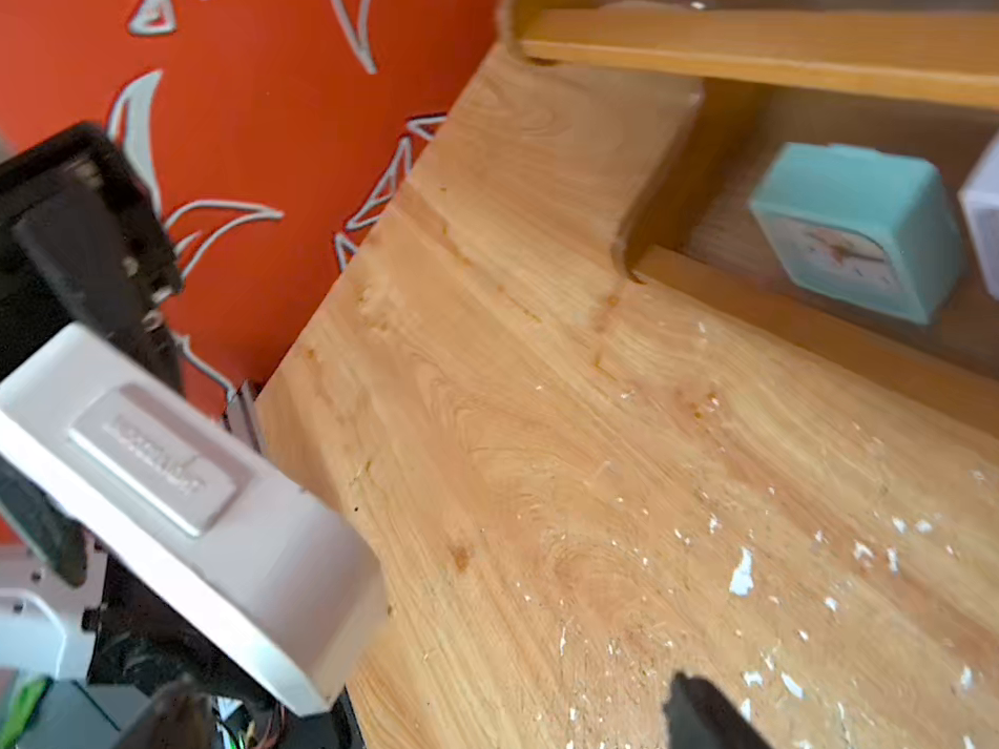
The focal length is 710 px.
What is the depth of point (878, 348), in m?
0.292
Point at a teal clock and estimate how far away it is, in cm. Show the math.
Pixel: (850, 210)
Edges: (837, 298), (879, 152)
Span in the image = √((879 - 837)² + (298 - 152)²) = 152 px
Real span ≈ 6.1 cm
Depth = focal length · real span / span in the image = 710 · 6.1 / 152 = 28.5 cm
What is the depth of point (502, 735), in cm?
36.5
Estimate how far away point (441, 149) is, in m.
0.682
